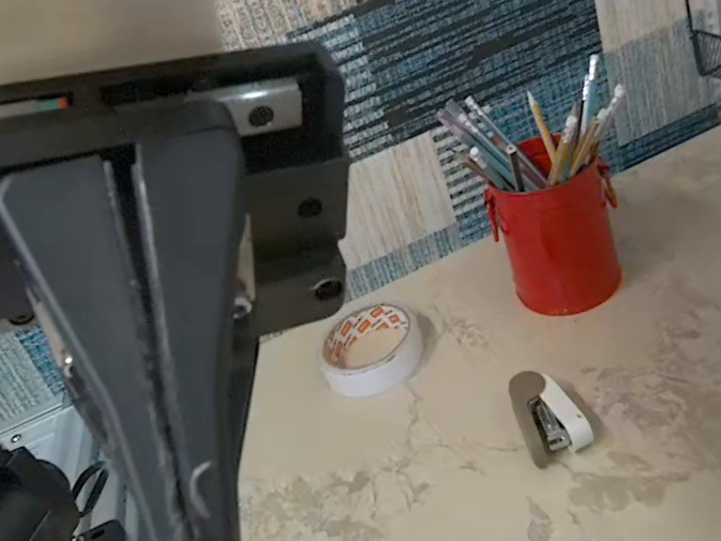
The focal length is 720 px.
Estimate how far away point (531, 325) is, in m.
0.611
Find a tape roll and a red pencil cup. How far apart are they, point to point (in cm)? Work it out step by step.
Tape roll: at (373, 345), depth ≈ 62.4 cm
Red pencil cup: at (552, 224), depth ≈ 57.0 cm
Offset across the image ≈ 17.3 cm
Depth offset = 62.4 - 57.0 = 5.4 cm
Distance = √(offset across the image² + depth offset²) = √(17.3² + 5.4²) = 18.1 cm
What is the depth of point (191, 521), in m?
0.114
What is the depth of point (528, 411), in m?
0.500
